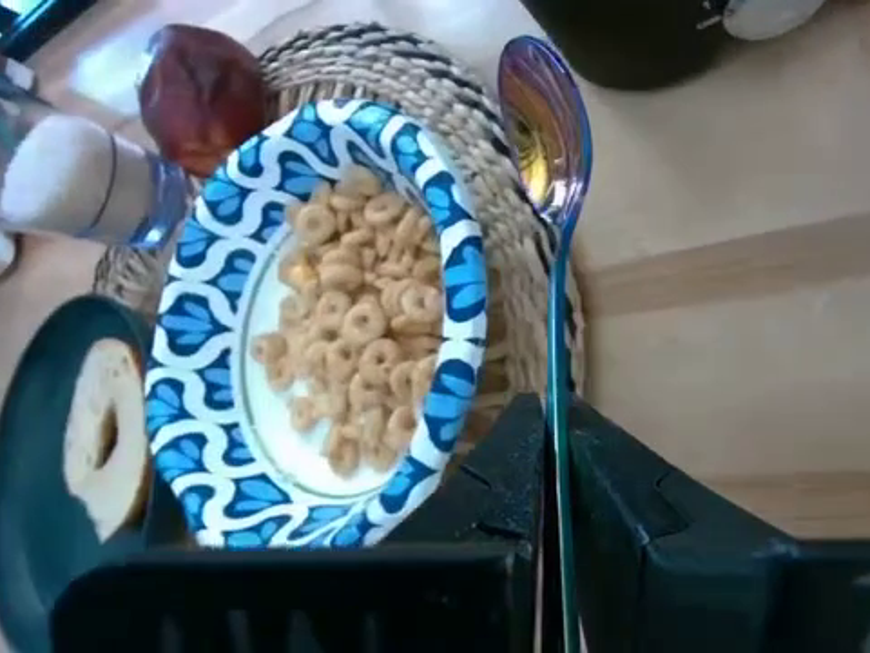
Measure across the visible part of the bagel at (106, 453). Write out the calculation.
Physical size ~ 11.2 cm
Opposite edges: (106, 340), (106, 539)
Apparent size = 539 - 340 = 199 px
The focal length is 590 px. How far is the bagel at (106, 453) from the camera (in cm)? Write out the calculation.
Depth = focal length * physical size / apparent size = 590 * 11.2 / 199 = 33.2 cm
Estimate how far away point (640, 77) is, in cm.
19.9
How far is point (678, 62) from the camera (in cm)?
19.2
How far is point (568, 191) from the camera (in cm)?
11.6
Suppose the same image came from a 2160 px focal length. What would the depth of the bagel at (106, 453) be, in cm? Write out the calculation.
Depth = focal length * physical size / apparent size = 2160 * 11.2 / 199 = 121.6 cm
